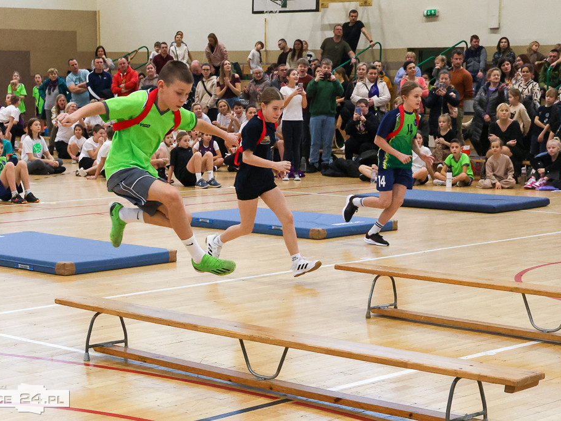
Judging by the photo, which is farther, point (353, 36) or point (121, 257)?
point (353, 36)

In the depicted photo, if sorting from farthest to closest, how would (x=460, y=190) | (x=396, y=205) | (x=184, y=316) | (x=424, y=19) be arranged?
1. (x=424, y=19)
2. (x=460, y=190)
3. (x=396, y=205)
4. (x=184, y=316)

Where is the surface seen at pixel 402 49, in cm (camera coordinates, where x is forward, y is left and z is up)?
(2035, -305, 401)

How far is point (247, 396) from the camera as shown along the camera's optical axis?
429cm

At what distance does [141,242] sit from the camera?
30.1 ft

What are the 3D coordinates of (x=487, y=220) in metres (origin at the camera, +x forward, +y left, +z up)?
(11.03, -2.80, -0.13)

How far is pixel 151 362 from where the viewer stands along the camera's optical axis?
15.7 ft

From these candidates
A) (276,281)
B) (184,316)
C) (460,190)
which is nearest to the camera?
(184,316)

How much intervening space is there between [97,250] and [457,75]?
37.9 feet

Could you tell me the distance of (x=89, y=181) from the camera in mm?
15744

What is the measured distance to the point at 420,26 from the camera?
19998mm

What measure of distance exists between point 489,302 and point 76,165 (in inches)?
554

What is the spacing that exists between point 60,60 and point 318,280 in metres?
21.7

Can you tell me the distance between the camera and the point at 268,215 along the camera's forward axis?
10374 mm

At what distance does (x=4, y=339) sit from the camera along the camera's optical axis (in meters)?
5.31

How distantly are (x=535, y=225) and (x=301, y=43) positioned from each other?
1019 centimetres

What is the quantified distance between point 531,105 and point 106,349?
1239cm

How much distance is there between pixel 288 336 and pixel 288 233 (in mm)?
2919

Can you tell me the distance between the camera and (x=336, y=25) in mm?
19565

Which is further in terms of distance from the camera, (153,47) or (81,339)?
(153,47)

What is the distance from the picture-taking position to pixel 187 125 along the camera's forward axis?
5902 millimetres

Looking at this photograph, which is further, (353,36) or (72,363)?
(353,36)

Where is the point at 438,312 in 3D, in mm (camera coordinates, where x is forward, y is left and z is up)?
(6168, -1194, -767)
